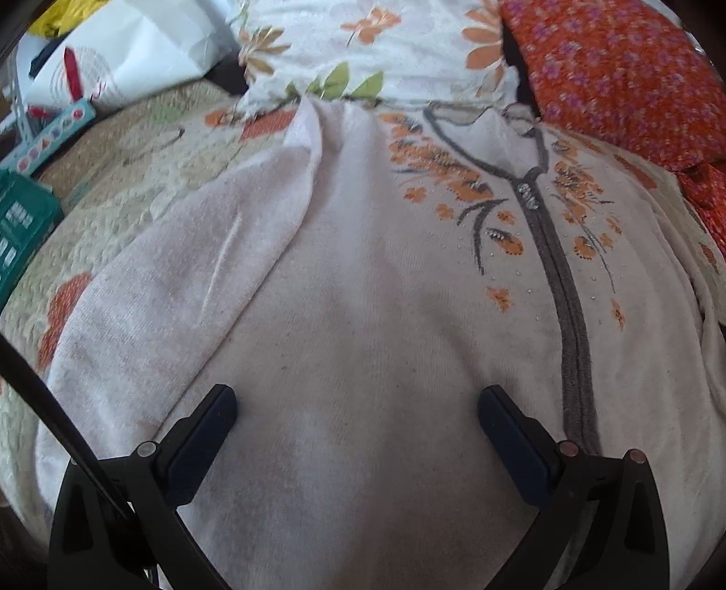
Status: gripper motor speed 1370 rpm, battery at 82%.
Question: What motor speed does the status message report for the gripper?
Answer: The gripper motor speed is reported as 1370 rpm.

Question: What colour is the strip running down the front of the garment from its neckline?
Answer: Dark grey

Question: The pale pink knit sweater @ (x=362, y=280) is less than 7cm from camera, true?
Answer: no

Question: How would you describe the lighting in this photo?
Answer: Dim and soft

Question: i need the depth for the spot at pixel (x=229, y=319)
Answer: 13.0cm

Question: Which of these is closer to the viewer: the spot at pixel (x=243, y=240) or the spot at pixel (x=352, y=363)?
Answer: the spot at pixel (x=352, y=363)

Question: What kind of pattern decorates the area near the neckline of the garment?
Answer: It has a floral pattern with flowers and dark curved leaves or stems.

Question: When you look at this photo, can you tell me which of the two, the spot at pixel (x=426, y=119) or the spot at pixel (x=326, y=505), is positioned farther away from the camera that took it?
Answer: the spot at pixel (x=426, y=119)

